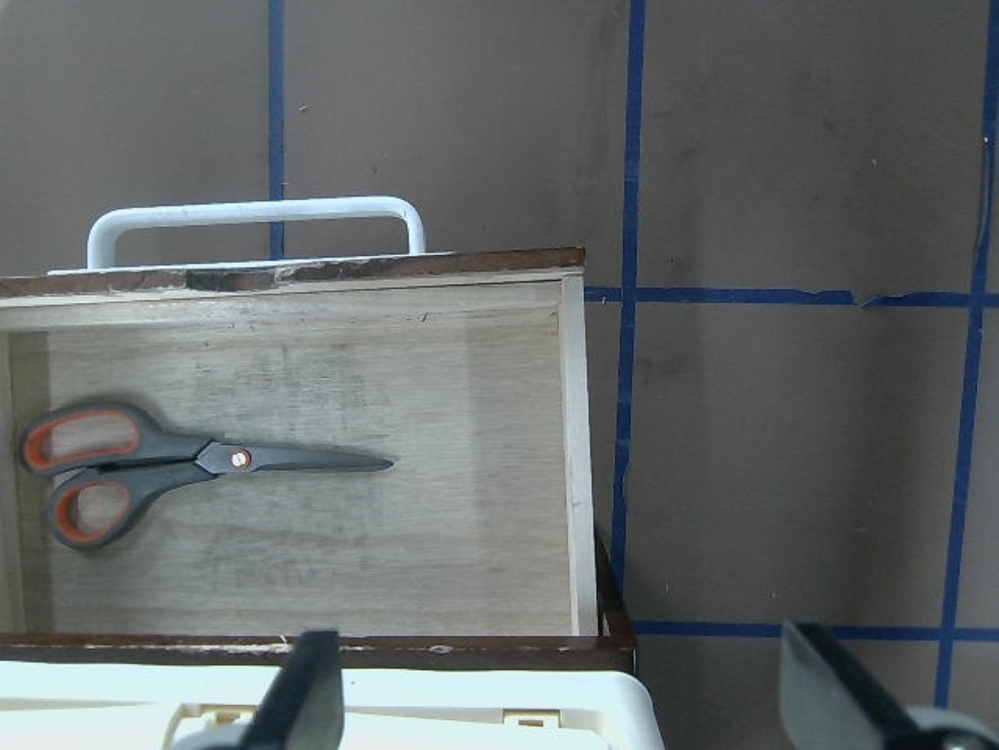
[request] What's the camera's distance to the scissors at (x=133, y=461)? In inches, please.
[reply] Around 15.1 in
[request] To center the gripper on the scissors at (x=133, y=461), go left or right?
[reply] Left
